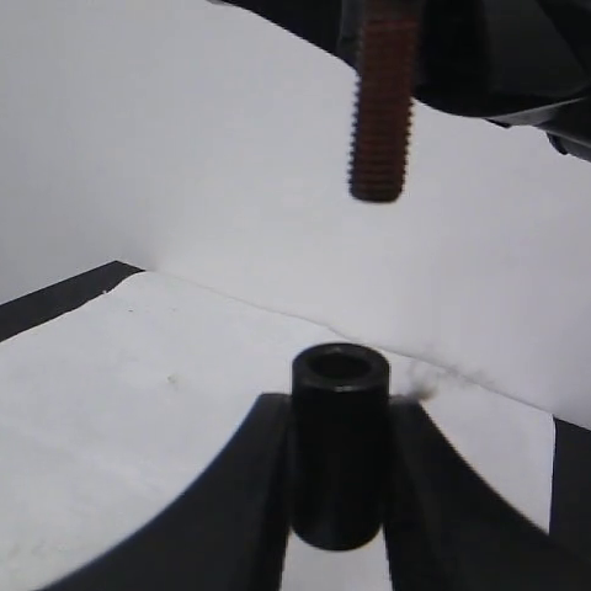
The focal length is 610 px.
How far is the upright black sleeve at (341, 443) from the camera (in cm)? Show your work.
Real size ≈ 3.6 cm
Edge pixels: (340, 343), (343, 550)
Size in pixels = sqrt((343 - 340)^2 + (550 - 343)^2) = 207 px
Distance = focal length * real size / size in pixels = 610 * 3.6 / 207 = 10.6 cm
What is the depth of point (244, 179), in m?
0.762
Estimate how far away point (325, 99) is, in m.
0.680
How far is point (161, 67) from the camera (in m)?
0.732
